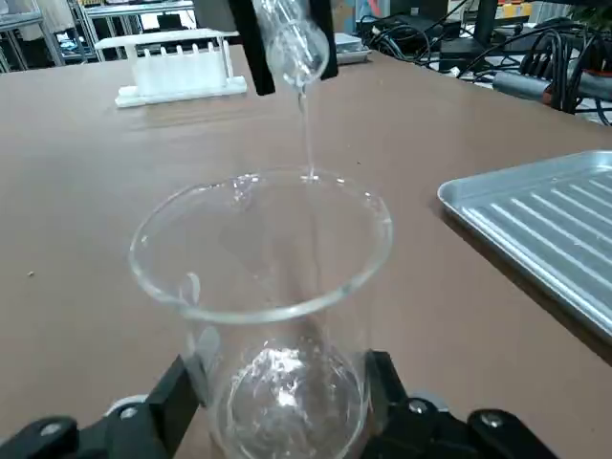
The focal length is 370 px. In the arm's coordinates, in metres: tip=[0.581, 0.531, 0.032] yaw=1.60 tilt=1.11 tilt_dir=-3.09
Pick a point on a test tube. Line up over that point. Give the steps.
Test tube: at (292, 43)
Going straight down, the gripper lands at: (291, 390)
Offset right in the image ≈ 0.009 m
Offset up in the image ≈ 0.078 m
Image right, in the arm's axes = (cos(yaw), sin(yaw)) = (cos(1.60), sin(1.60)) = (-0.029, 1.000)
Image up, in the arm's axes = (-sin(yaw), cos(yaw)) = (-1.000, -0.029)
Move = offset right * image right + offset up * image up = 0.009 * (-0.029, 1.000) + 0.078 * (-1.000, -0.029) = (-0.078, 0.007) m
Target = tip + move = (0.581, 0.531) + (-0.078, 0.007) = (0.503, 0.538) m
Distance to move = sqrt((-0.078)^2 + 0.007^2) = 0.078 m
Already lined up (within 0.02 m)? 0.078 >= 0.02, so no
